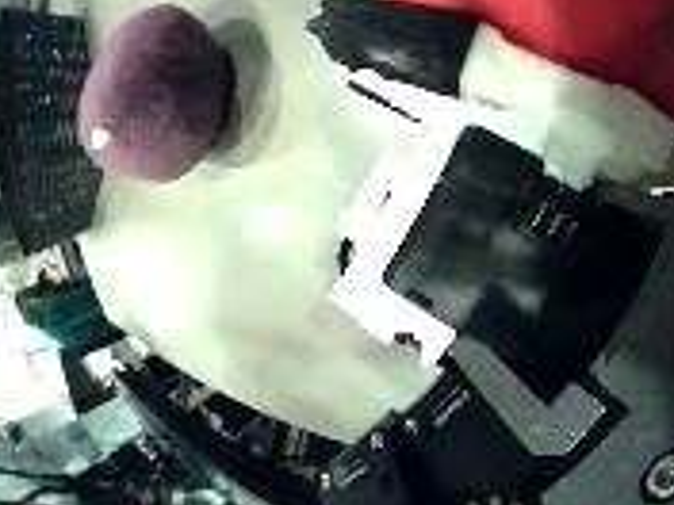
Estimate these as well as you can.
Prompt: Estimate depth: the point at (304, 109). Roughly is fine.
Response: I'd say 5 inches.

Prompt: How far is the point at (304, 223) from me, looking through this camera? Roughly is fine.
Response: About 6 inches.

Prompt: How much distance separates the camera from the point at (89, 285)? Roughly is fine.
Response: Close to 68 inches.

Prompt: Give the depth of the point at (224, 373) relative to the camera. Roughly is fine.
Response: Roughly 11 inches from the viewpoint.

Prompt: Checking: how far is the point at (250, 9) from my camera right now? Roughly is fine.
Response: Looks like 4 inches.

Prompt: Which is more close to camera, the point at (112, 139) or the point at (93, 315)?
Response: The point at (112, 139) is in front.

